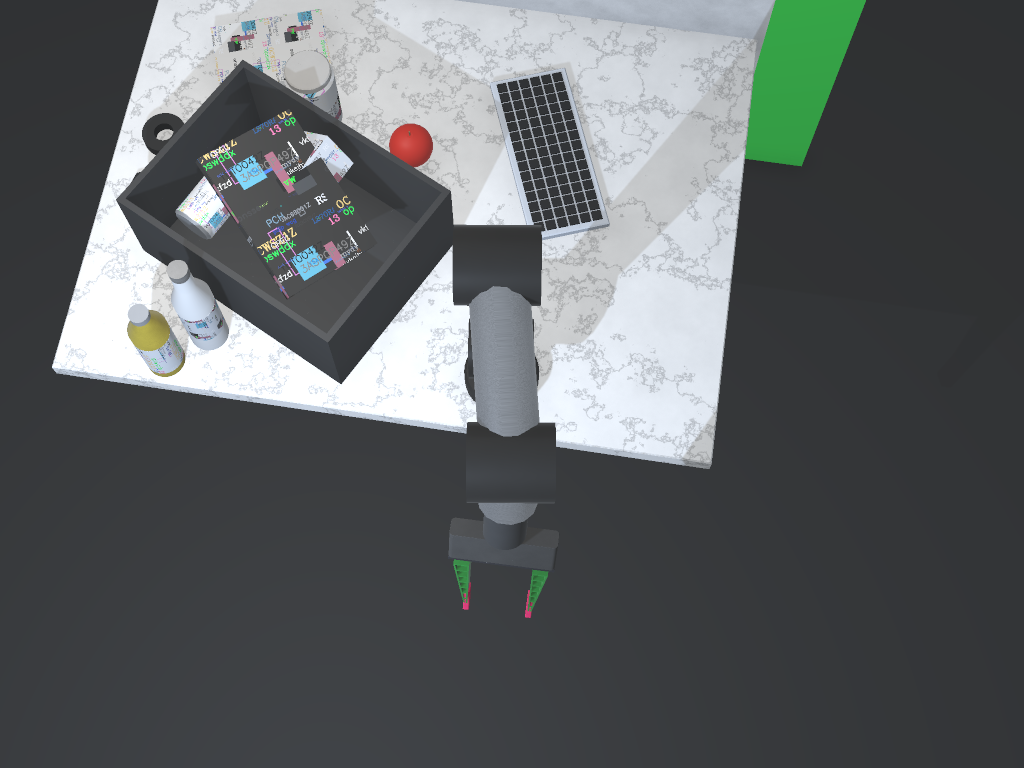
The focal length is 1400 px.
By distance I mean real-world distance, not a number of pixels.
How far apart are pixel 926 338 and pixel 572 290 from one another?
125.6cm

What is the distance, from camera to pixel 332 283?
7.316 ft

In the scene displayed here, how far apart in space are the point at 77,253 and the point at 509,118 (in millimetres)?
1360

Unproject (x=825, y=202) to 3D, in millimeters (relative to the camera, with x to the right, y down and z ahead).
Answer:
(733, -425, 3286)

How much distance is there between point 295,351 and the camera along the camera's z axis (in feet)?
7.152

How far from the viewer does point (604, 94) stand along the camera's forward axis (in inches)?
92.81

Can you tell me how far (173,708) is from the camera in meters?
2.872

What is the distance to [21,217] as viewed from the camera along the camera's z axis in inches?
128.70

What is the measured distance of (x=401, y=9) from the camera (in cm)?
241.7

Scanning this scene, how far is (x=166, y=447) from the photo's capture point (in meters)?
3.070

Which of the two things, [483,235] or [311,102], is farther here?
[311,102]

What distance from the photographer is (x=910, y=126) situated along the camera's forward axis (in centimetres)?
335.8

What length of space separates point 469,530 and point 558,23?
3.675 feet

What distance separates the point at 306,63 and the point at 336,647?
126.8cm

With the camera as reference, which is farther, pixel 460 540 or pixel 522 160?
pixel 522 160

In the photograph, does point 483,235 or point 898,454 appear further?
point 898,454

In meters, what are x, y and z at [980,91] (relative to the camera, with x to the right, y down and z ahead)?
(1.132, -0.707, 3.393)
